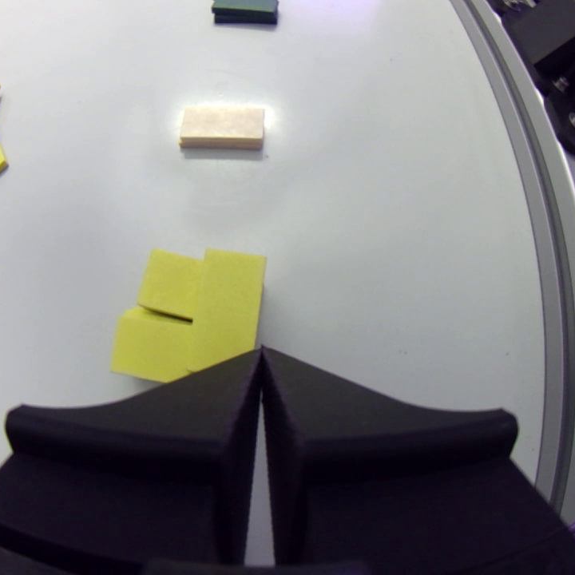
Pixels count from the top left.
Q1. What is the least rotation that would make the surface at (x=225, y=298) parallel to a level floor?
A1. around 7 degrees

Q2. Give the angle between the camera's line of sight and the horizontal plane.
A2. around 76 degrees

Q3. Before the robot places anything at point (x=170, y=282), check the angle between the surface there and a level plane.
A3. around 4 degrees

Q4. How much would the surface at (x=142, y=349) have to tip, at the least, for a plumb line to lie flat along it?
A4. around 87 degrees

